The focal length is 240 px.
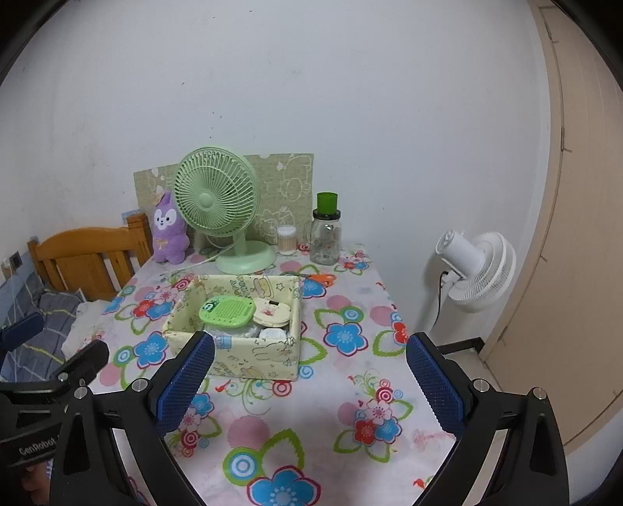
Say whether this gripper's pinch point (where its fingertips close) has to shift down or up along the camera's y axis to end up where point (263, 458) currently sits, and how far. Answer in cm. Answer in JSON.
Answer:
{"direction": "down", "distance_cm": 20.6}

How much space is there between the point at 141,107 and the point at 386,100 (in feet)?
2.48

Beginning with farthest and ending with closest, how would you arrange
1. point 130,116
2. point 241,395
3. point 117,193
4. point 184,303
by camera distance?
1. point 117,193
2. point 130,116
3. point 184,303
4. point 241,395

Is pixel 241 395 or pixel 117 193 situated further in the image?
pixel 117 193

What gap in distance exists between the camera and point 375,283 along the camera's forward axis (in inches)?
22.53

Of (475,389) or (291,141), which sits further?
(291,141)

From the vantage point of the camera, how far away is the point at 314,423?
276 millimetres

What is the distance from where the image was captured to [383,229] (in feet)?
2.50

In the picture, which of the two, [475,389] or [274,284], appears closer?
[475,389]

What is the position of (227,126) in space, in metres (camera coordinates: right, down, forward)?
(-0.234, -0.398, 0.569)

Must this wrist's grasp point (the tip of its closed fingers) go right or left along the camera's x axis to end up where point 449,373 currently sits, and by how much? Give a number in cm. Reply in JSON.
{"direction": "right", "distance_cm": 5.2}

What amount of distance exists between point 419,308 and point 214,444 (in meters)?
0.94

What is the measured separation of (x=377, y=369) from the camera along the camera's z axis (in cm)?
35.4

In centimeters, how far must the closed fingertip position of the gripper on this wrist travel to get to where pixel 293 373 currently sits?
22.7

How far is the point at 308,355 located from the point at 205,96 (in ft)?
2.34

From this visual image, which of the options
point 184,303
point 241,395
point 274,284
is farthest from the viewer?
point 274,284

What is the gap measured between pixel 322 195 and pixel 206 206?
277 mm

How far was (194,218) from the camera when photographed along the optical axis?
49.9 centimetres

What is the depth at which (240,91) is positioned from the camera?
1.695 feet

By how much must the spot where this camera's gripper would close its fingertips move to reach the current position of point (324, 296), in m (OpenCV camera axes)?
(0.033, 0.028, 0.400)

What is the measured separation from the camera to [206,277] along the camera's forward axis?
413 millimetres

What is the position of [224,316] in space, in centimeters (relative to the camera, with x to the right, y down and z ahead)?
(-13.1, 7.7, 34.7)

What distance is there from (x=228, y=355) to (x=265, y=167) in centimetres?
53.4

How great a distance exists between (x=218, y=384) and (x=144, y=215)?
0.63 m

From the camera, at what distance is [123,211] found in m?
0.65

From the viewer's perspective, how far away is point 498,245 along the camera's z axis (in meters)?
0.57

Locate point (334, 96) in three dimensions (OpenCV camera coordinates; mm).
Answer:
(69, -474, 545)
